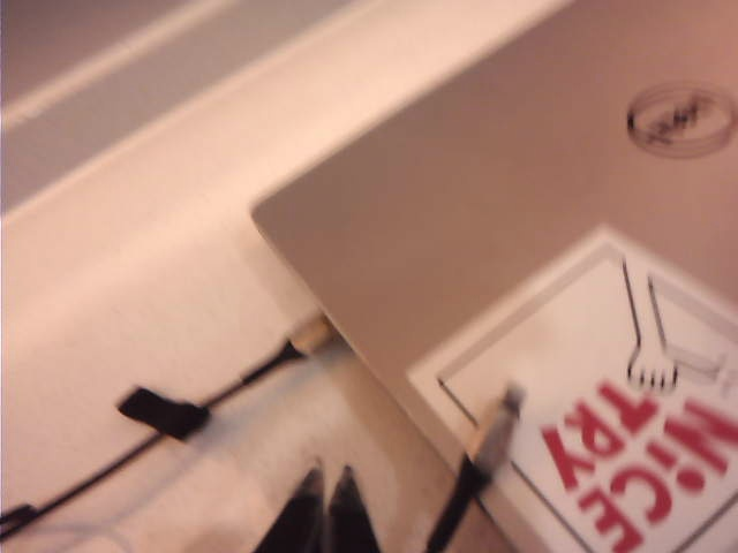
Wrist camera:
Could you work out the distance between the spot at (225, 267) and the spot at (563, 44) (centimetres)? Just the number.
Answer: 21
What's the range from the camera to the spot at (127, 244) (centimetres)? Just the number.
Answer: 30
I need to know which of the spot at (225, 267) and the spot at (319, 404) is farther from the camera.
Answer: spot at (225, 267)
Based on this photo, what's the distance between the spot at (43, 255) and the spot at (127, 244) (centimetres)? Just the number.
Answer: 6
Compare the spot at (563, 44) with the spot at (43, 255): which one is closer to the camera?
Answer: spot at (563, 44)
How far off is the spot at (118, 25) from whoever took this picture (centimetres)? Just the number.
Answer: 34
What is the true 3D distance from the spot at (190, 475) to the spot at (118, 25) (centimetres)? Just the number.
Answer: 29
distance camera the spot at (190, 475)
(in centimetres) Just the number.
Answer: 20
